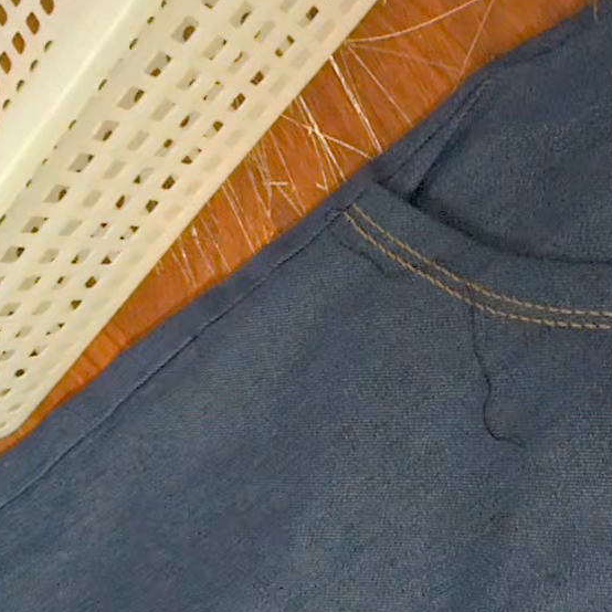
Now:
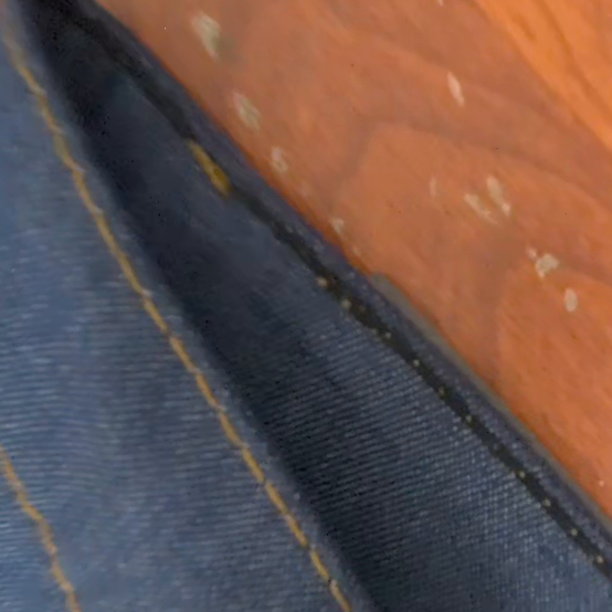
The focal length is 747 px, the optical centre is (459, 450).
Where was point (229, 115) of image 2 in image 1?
out of view
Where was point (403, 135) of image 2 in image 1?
out of view
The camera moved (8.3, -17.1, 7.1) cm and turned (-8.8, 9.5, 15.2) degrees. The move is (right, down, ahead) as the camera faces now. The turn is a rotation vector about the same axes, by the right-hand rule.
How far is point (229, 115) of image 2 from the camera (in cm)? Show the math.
Match in image 1: out of view, so can't triangulate
Estimated depth ≈ 10.3 cm
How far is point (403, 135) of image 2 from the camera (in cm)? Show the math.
Match in image 1: out of view, so can't triangulate
Estimated depth ≈ 10.1 cm
